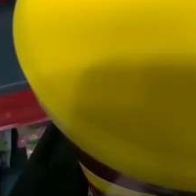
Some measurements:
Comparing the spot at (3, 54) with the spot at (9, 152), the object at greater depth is the spot at (9, 152).
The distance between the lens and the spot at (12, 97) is 12.3 inches.
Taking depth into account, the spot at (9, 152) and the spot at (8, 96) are 18.2 inches apart.
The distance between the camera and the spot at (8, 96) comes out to 12.3 inches.
